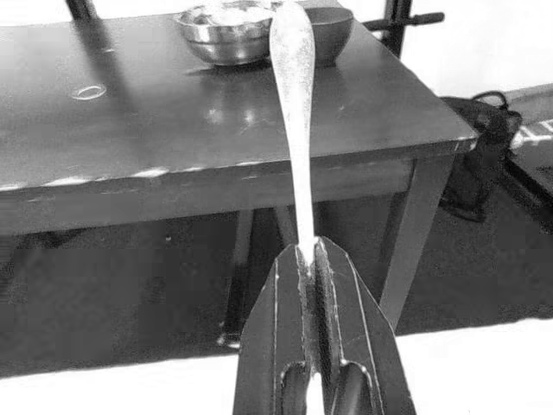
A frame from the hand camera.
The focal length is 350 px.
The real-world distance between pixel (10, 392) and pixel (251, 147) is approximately 36 inches.
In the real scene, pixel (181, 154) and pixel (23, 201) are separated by 6 inches, point to point.
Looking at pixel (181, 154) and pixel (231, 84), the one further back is pixel (231, 84).
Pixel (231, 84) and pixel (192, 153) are 6 inches apart.
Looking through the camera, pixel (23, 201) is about 13 inches away.
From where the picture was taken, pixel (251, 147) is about 14 inches away.
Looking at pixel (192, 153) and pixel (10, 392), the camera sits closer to pixel (192, 153).
